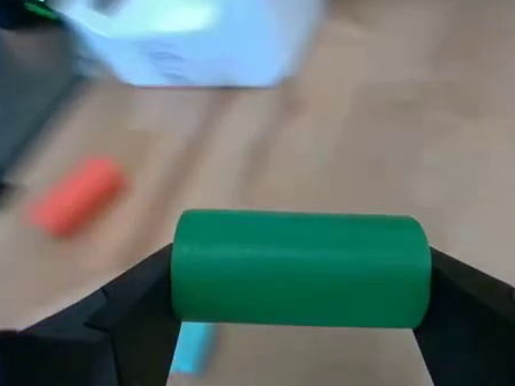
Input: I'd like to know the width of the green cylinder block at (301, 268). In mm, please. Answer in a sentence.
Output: The real width of the green cylinder block at (301, 268) is roughly 28 mm.
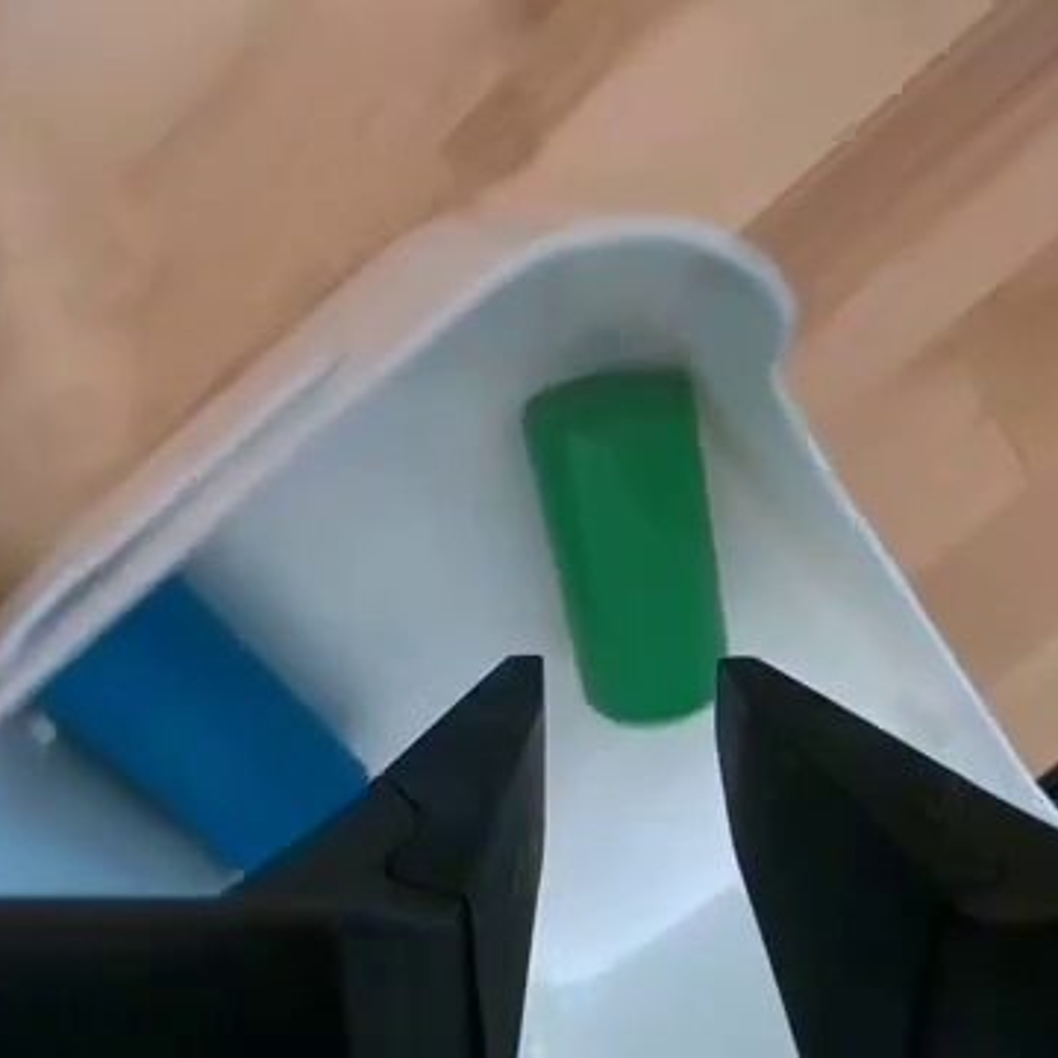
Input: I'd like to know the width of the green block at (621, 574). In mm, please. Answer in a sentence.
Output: The real width of the green block at (621, 574) is roughly 28 mm.
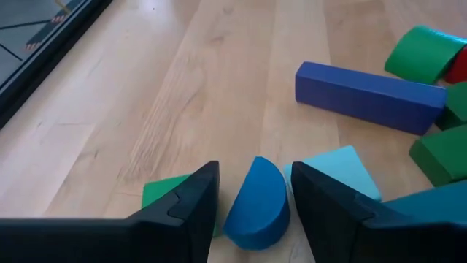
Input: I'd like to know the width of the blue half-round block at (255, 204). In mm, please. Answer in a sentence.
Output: The real width of the blue half-round block at (255, 204) is roughly 27 mm.
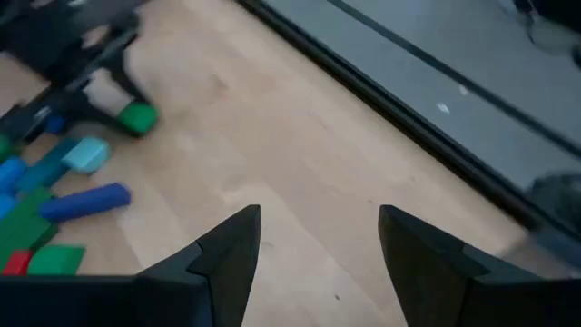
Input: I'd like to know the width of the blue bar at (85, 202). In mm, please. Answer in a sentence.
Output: The real width of the blue bar at (85, 202) is roughly 23 mm.
